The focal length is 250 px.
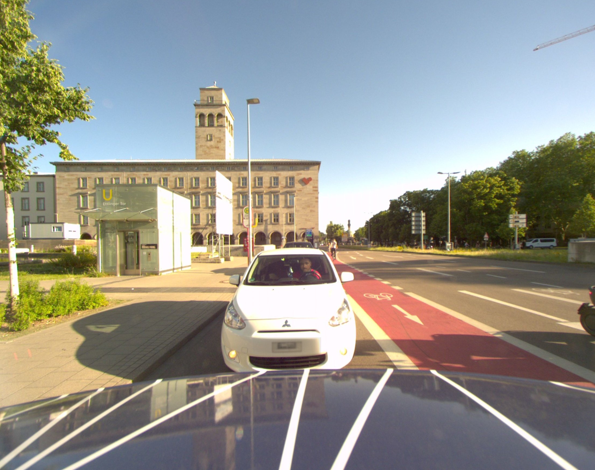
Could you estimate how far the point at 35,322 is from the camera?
186 inches

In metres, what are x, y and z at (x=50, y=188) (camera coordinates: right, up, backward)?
(-58.36, 10.76, -61.43)

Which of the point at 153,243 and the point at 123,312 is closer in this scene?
the point at 123,312

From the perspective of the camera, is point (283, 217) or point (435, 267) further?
point (283, 217)

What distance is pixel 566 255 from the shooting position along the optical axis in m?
12.9

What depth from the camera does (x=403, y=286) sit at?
8.82 m

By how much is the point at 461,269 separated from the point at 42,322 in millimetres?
15807

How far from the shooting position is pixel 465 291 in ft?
24.5

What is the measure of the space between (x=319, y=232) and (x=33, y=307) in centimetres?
5220

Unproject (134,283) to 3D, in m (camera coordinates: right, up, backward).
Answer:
(-6.61, -1.98, -10.26)

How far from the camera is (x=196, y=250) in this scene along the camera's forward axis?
38453 millimetres

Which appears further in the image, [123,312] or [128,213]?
[128,213]

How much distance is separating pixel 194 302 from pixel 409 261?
16448mm

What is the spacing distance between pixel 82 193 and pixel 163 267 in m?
62.5

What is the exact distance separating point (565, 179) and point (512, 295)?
66.8 meters

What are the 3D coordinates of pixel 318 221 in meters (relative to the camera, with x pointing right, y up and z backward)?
(4.94, 3.08, -56.20)

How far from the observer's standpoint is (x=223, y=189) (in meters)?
20.1

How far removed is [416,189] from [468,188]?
2252cm

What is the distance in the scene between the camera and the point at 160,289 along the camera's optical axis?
875cm

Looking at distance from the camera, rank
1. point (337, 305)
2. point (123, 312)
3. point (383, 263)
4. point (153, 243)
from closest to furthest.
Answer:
point (337, 305) < point (123, 312) < point (153, 243) < point (383, 263)

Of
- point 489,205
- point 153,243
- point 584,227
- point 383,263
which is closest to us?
point 153,243

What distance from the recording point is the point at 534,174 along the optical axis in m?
56.9

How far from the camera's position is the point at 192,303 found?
667 cm
